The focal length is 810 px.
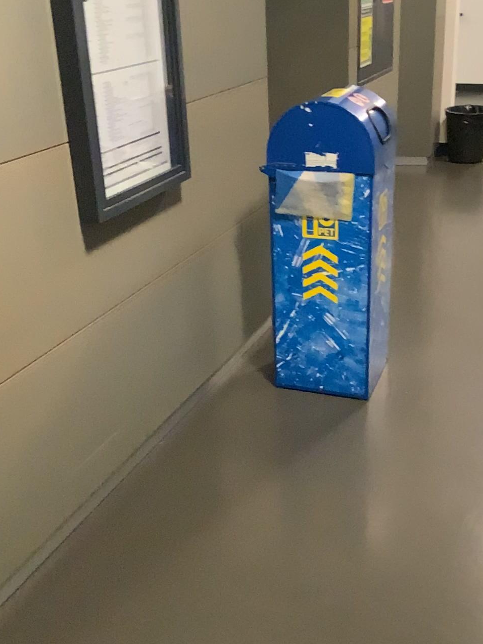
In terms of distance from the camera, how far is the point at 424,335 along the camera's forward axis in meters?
3.44

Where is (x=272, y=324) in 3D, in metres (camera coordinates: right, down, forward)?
(0.12, 0.01, 3.09)

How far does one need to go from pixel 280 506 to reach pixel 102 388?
0.63 m

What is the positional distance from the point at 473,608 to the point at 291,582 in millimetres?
456

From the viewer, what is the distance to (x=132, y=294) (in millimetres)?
2497

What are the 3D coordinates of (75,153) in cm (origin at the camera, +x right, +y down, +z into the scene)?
(-43, -44, 209)

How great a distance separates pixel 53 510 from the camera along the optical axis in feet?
7.36

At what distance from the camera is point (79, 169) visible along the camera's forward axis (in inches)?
83.0

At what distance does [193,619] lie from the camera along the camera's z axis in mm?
1998

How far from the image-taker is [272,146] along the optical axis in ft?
8.89

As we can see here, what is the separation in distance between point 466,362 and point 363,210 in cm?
83

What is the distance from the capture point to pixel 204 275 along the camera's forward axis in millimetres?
2967

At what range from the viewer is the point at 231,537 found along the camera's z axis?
229cm

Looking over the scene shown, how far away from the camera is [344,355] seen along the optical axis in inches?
116

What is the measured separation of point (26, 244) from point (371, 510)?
4.05 ft

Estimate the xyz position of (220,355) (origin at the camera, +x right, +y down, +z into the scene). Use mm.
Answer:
(-85, 129, 3187)

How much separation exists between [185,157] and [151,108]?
0.82 ft
